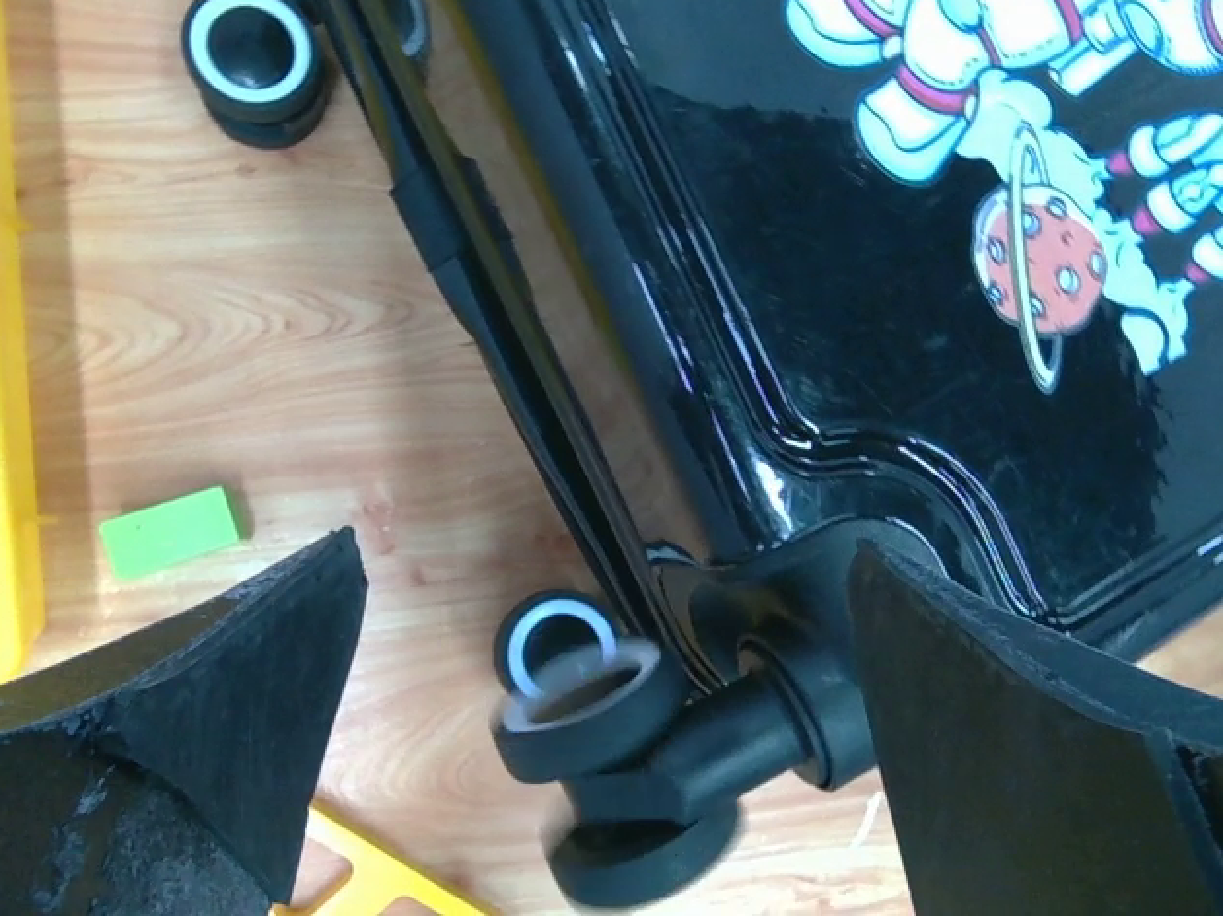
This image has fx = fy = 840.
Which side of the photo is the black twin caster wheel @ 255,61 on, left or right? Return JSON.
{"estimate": "left"}
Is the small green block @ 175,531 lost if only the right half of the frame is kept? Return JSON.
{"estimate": "yes"}
